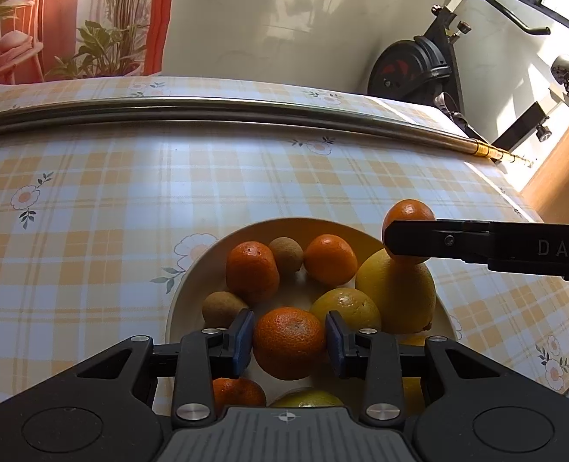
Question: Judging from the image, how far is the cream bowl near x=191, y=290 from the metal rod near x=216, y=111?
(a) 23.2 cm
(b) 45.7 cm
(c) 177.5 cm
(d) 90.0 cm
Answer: (a)

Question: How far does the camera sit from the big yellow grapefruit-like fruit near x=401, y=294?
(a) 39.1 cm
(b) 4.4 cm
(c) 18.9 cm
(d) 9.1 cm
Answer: (c)

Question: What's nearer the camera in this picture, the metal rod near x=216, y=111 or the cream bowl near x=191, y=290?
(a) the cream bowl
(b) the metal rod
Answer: (a)

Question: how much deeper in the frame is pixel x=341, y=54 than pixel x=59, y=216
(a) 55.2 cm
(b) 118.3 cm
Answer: (b)

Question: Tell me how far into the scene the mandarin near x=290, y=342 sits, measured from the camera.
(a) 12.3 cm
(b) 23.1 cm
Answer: (a)

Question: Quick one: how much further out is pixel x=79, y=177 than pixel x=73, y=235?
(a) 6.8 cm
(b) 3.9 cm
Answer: (b)

